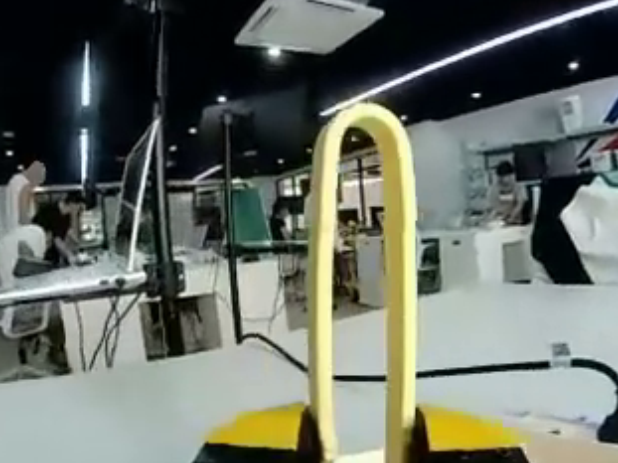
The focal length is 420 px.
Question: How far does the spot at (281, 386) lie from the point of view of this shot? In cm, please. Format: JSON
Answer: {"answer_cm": 44.4}

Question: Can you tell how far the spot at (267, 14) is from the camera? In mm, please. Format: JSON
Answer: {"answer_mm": 2820}

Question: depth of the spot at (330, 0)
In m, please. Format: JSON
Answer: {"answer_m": 2.674}

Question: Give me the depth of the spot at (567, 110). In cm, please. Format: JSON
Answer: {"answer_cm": 412.6}

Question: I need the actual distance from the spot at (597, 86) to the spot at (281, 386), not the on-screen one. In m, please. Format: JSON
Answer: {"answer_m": 5.436}

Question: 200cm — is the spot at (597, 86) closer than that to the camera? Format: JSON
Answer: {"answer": false}

